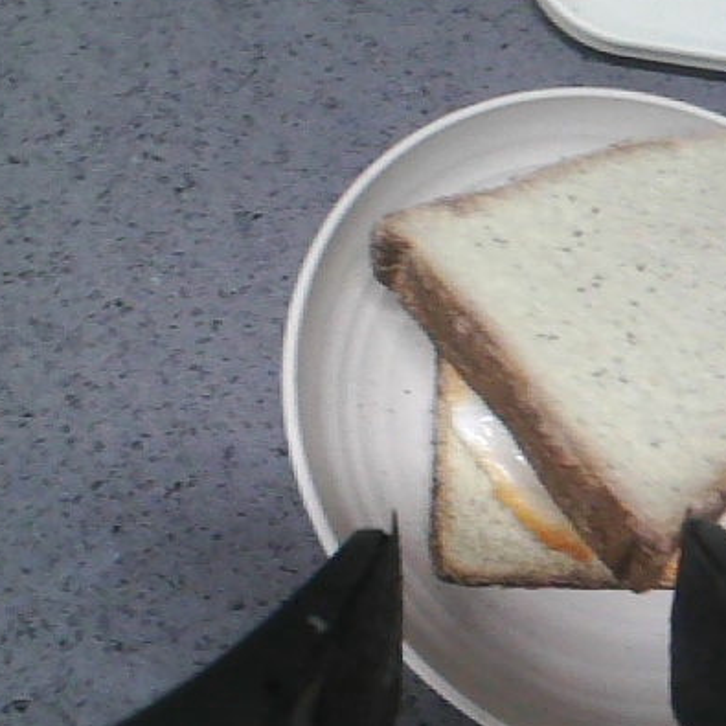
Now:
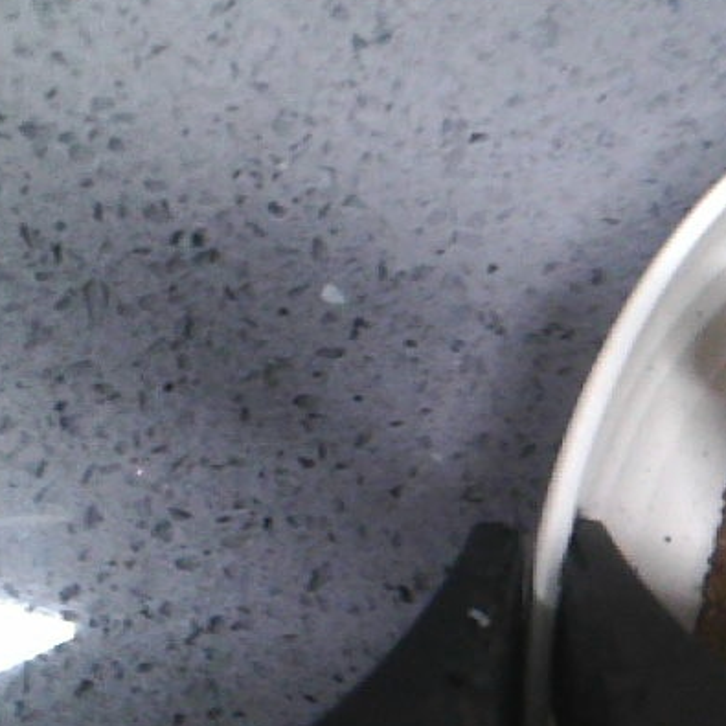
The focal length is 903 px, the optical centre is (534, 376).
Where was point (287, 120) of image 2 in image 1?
[150, 236]
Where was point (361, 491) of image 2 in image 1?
[240, 400]
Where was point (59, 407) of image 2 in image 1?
[73, 398]
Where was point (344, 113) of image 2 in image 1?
[178, 223]
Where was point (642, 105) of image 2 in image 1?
[343, 169]
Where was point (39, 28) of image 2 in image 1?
[17, 233]
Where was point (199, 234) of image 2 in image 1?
[120, 301]
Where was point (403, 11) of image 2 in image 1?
[196, 167]
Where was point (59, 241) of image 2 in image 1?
[52, 324]
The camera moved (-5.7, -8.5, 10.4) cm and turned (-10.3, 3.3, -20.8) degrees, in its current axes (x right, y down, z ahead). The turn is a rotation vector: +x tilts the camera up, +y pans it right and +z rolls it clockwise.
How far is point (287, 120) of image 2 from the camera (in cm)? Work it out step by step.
In image 1: (150, 236)
Lens distortion: small
Corrected for the turn = (150, 236) rotated by (10.3, -3.3, 20.8) degrees = (175, -91)
Parallax in y = -91 - 120 = -211 px
Pixels from centre = -91 - 376 = -467 px
Depth = (focal length * move down - pixels from centre * move ahead) / parallax = (903 * (-8.5) - (-467) * 10.4) / (-211) = (-7675.5 - (-4856.8)) / (-211) = -2818.7 / (-211) = 13.4 cm
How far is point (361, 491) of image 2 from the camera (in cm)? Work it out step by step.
In image 1: (240, 400)
Lens distortion: small
Corrected for the turn = (240, 400) rotated by (10.3, -3.3, 20.8) degrees = (216, 118)
Parallax in y = 118 - 491 = -373 px
Pixels from centre = 118 - 376 = -258 px
Depth = (focal length * move down - pixels from centre * move ahead) / parallax = (903 * (-8.5) - (-258) * 10.4) / (-373) = (-7675.5 - (-2683.2)) / (-373) = -4992.3 / (-373) = 13.4 cm
